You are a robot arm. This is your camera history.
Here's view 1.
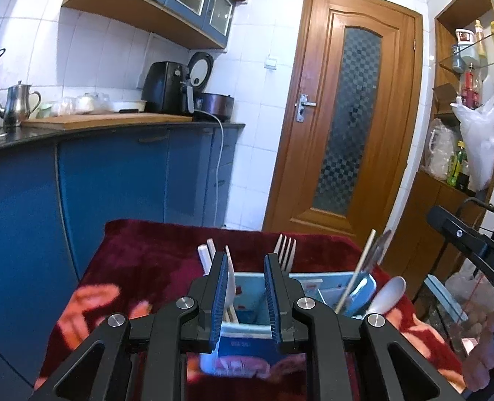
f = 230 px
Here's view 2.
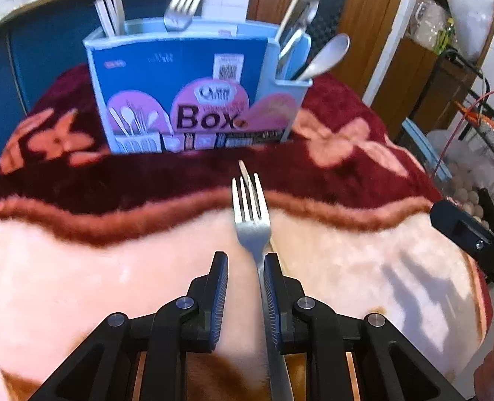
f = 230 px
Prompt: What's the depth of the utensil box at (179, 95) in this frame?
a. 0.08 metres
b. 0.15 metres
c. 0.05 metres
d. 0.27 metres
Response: b.

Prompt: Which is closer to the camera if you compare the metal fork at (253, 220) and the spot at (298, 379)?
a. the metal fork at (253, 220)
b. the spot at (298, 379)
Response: b.

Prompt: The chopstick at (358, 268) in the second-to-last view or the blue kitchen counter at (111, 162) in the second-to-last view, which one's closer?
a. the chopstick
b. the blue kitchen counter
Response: a.

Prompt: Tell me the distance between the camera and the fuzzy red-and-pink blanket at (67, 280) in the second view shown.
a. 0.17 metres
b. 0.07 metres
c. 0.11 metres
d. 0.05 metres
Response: c.

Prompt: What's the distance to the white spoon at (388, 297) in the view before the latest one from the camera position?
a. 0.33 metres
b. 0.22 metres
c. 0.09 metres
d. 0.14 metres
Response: b.

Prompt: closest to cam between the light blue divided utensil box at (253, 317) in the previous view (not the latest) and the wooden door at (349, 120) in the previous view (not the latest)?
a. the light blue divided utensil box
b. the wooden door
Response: a.

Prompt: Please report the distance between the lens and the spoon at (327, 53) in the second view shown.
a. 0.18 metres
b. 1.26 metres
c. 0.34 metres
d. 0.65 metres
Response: a.

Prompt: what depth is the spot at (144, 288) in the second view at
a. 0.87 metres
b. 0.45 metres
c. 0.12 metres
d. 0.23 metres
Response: c.

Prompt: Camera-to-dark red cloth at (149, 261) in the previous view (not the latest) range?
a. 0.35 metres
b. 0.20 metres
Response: a.

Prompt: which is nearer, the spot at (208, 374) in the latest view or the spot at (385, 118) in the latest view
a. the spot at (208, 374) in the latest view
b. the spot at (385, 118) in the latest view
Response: a.

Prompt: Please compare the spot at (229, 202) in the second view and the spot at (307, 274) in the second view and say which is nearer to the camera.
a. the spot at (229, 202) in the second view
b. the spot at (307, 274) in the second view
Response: b.

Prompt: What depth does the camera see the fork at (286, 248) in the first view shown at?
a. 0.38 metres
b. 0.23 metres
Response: b.

